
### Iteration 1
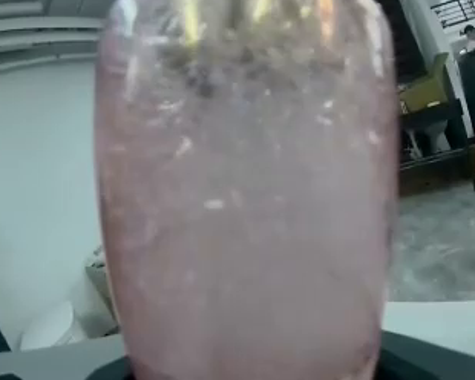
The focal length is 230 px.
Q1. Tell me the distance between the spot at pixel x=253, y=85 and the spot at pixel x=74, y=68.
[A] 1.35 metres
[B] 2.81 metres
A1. B


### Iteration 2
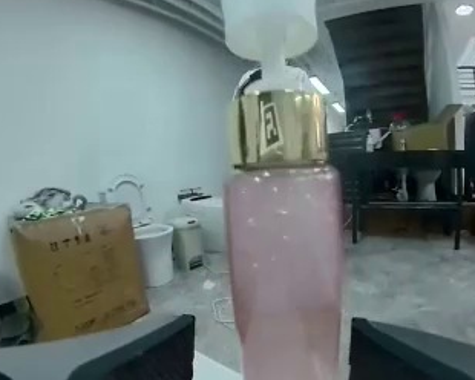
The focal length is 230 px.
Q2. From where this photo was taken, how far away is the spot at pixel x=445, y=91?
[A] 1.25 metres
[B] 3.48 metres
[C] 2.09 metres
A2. C

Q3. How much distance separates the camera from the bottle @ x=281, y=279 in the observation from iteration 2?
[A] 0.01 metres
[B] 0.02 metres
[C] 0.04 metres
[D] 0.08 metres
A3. D

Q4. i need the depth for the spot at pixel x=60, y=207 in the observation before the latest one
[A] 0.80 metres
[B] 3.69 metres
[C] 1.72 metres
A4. C

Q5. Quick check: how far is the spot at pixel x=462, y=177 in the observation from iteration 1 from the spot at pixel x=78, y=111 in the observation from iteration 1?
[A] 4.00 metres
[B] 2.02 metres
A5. A

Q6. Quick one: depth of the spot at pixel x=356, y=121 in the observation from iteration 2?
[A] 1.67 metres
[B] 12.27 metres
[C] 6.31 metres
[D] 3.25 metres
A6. D

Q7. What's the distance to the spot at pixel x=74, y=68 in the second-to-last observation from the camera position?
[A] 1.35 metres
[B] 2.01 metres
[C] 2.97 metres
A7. B

